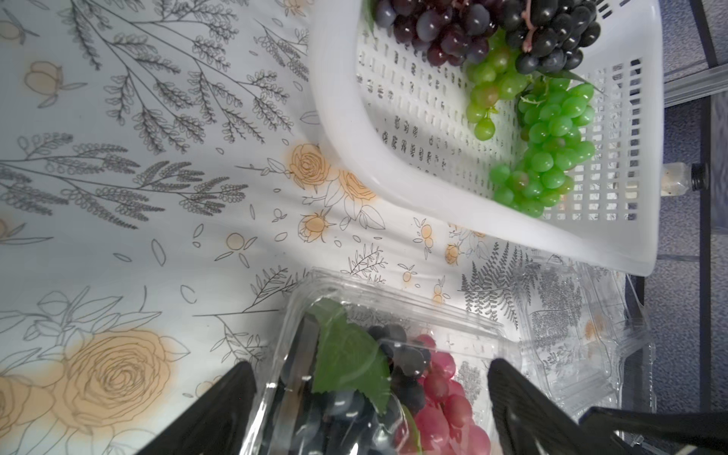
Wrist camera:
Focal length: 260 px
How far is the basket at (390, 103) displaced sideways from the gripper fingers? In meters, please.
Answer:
0.019 to the right
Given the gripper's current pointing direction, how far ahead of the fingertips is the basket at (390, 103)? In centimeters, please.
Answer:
16.1
